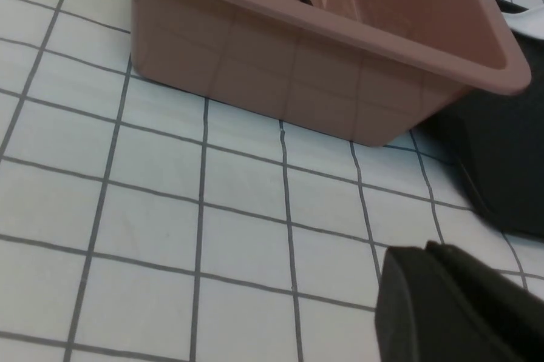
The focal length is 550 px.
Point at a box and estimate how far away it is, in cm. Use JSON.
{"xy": [305, 46], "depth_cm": 27.2}
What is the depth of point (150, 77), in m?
0.311
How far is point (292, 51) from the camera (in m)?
0.276
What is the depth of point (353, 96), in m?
0.301
